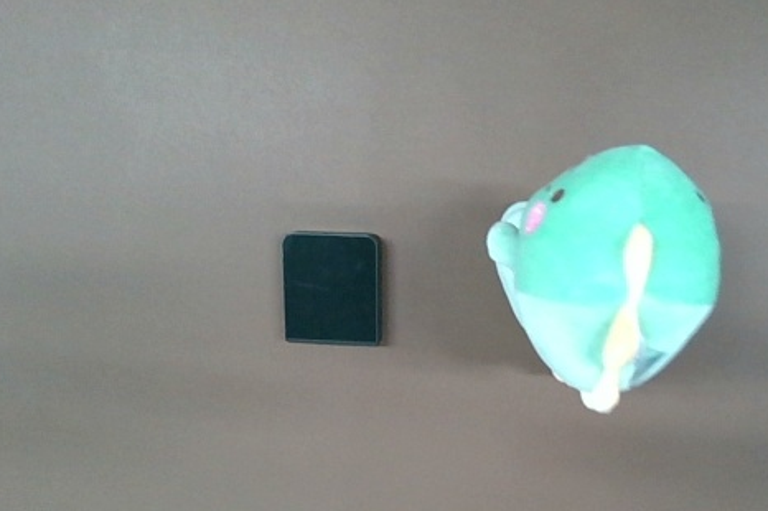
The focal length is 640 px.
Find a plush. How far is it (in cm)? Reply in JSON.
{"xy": [607, 257], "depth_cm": 29.7}
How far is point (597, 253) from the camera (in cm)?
29.9
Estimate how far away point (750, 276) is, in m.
0.459
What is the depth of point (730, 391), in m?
0.479
